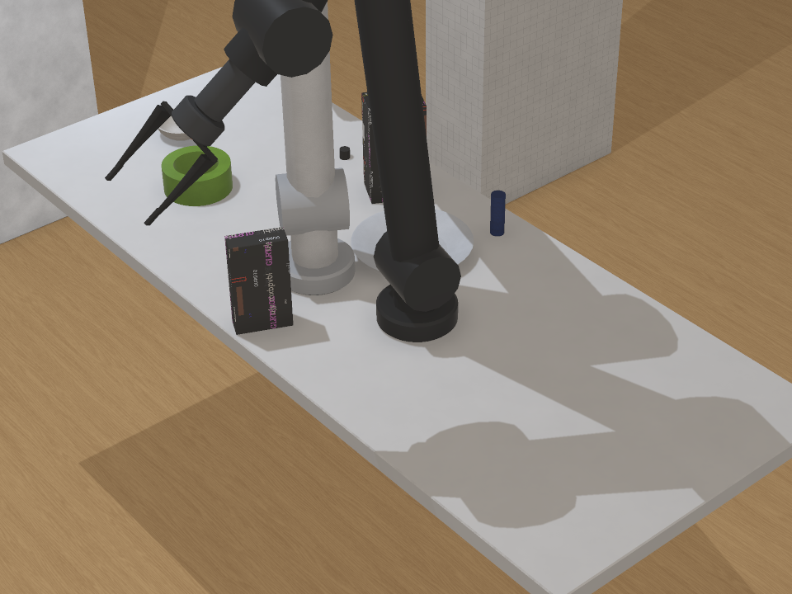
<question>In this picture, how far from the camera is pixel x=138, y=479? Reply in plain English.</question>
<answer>In this image, the depth of pixel x=138, y=479 is roughly 3.32 meters.</answer>
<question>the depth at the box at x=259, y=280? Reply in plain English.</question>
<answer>The box at x=259, y=280 sits 2.38 meters from the camera.</answer>
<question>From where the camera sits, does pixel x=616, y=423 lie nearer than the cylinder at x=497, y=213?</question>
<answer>yes</answer>
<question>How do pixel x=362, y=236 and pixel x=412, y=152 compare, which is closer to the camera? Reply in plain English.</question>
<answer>In this photo, of pixel x=362, y=236 and pixel x=412, y=152, the one closer to the camera is pixel x=412, y=152.</answer>
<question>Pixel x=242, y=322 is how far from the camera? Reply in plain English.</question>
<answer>The distance from the camera to pixel x=242, y=322 is 2.42 meters.</answer>
